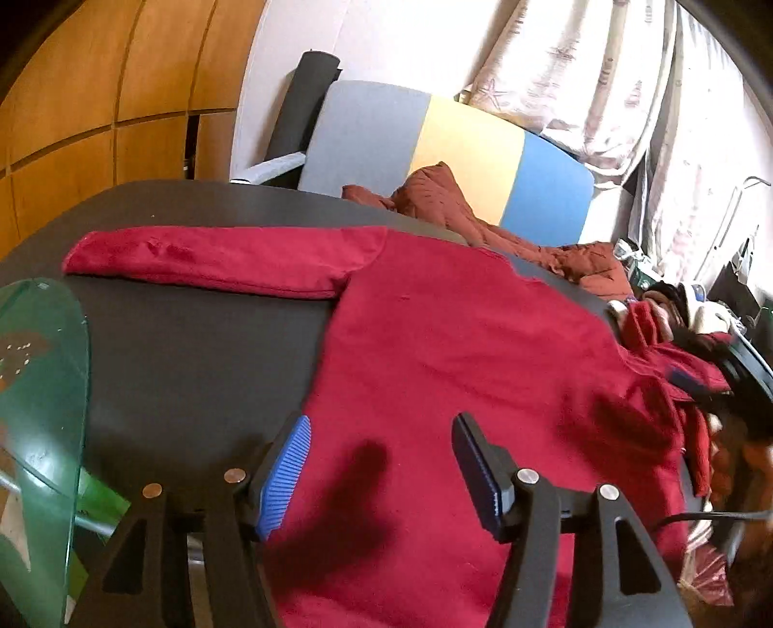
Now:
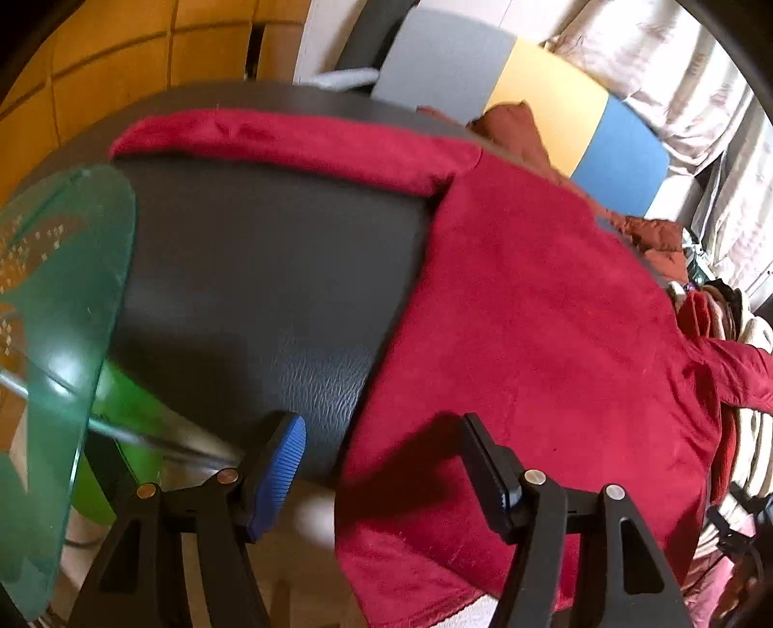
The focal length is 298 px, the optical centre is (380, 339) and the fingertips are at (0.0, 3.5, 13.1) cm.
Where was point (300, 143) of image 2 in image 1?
[217, 261]
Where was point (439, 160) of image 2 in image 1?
[346, 254]
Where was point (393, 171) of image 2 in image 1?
[298, 279]
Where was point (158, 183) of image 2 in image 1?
[103, 308]
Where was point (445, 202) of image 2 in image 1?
[342, 303]
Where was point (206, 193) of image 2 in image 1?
[145, 319]
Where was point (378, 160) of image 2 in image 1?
[286, 268]
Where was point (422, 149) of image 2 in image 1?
[330, 245]
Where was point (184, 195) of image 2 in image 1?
[127, 321]
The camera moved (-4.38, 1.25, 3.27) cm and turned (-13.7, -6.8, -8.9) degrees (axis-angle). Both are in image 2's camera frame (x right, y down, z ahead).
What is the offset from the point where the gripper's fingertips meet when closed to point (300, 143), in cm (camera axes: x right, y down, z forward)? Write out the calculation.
Same point in image 1: (217, 261)
Lens distortion: too large to triangulate
Depth by eye ≈ 21.0 cm
Right of the camera ≈ -6.9 cm
Down from the camera ≈ -16.9 cm
Offset = (right, down, depth) - fingertips = (-6.9, -16.9, 21.0) - (0.0, 3.5, 13.1) = (-6.9, -20.4, 7.9) cm
Between the fingers? no
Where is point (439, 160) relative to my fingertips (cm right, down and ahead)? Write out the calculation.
Same point in image 1: (346, 254)
Lens distortion: too large to triangulate
Depth by eye ≈ 24.7 cm
Right of the camera ≈ 5.8 cm
Down from the camera ≈ -17.4 cm
Offset = (right, down, depth) - fingertips = (5.8, -17.4, 24.7) - (0.0, 3.5, 13.1) = (5.8, -20.9, 11.6) cm
Between the fingers? no
